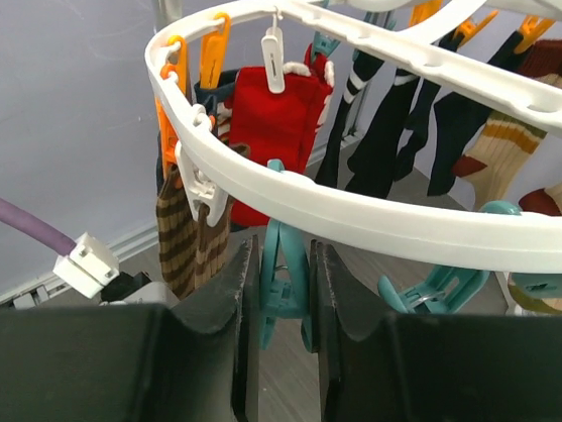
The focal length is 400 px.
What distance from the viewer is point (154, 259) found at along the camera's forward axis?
1.943 ft

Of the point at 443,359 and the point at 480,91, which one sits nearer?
the point at 443,359

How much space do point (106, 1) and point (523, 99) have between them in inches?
15.90

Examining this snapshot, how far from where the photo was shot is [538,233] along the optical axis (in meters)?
0.100

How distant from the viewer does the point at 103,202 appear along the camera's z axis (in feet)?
1.923

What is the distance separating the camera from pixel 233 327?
79 mm

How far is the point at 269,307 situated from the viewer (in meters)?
0.132

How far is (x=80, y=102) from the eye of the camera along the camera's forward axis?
46.1 centimetres

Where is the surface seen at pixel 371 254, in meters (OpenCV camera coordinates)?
(0.146, 0.070, 0.628)

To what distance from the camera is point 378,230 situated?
110 millimetres

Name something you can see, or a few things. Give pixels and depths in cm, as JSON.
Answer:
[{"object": "teal clip", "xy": [286, 286], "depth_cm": 13.6}]

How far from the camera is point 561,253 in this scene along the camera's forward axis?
10.1cm

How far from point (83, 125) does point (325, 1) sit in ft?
1.067

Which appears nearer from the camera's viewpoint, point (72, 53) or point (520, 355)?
point (520, 355)

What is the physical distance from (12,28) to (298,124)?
0.921ft

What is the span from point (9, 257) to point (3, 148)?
0.580 ft

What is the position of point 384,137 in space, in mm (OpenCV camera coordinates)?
(130, -91, 487)

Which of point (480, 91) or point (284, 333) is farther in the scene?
point (284, 333)
